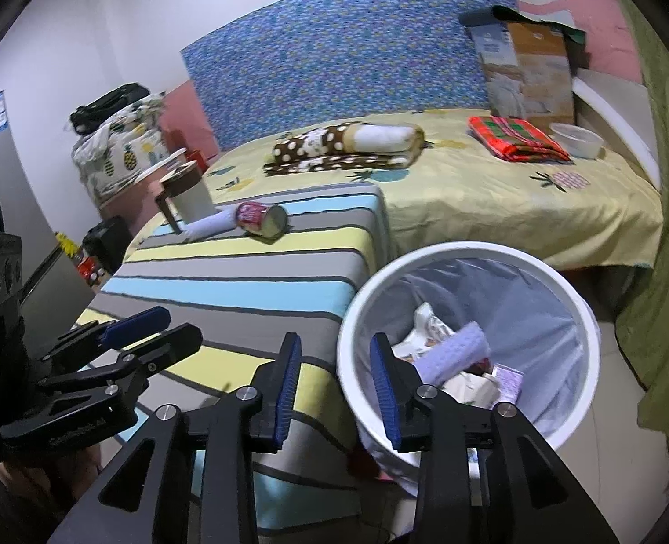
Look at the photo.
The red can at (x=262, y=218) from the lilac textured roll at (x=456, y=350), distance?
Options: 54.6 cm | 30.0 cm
30.0 cm
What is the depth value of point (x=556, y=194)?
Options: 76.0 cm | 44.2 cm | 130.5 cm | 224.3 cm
44.2 cm
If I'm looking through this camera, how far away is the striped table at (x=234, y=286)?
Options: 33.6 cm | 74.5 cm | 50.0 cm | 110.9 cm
33.6 cm
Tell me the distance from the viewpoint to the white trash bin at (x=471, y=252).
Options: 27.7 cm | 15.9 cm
27.7 cm
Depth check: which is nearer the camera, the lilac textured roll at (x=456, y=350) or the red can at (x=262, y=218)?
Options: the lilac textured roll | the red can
the lilac textured roll
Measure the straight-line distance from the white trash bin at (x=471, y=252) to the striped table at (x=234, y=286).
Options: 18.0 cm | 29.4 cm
29.4 cm
